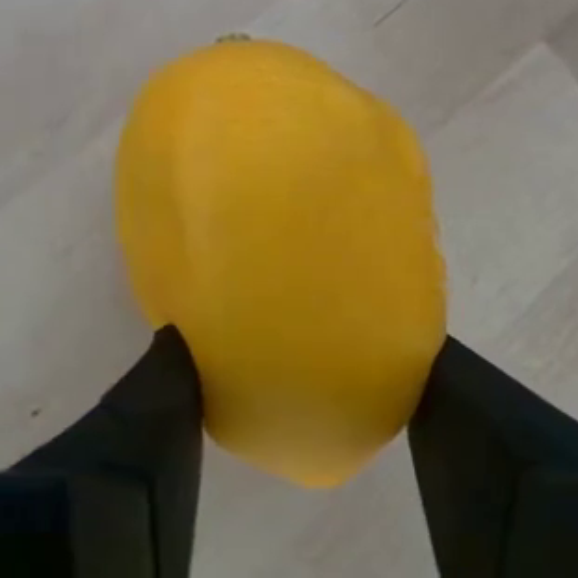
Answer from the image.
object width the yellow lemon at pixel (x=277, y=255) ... 5.6 centimeters.
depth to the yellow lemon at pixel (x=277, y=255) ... 9.2 centimeters.
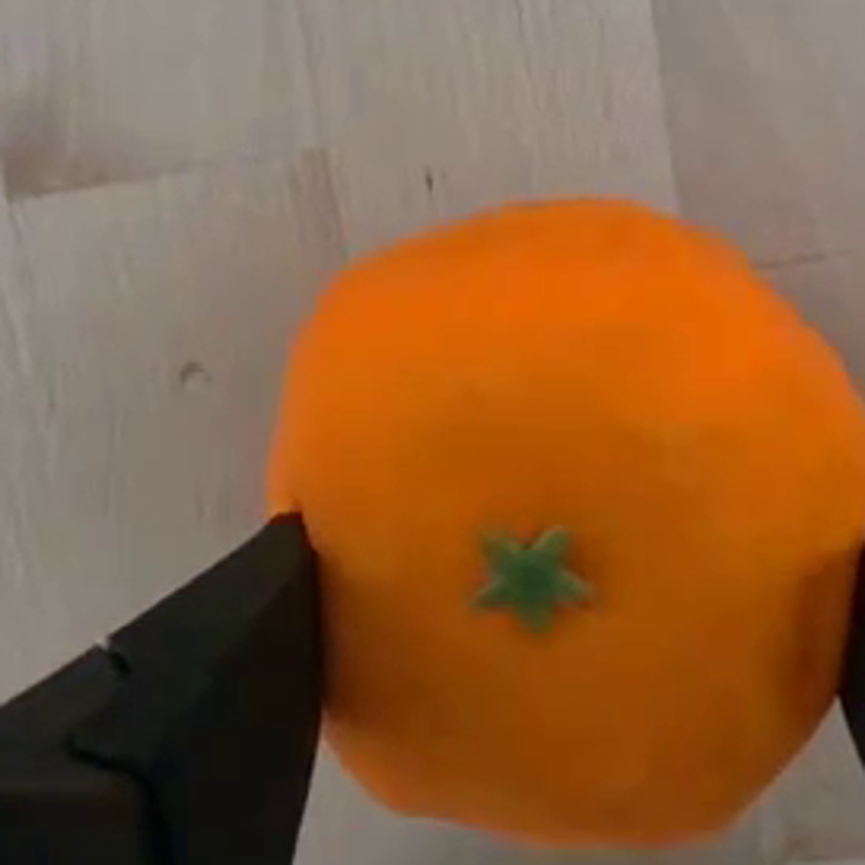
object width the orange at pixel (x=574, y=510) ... 5.7 centimeters.
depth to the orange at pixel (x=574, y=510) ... 9.2 centimeters.
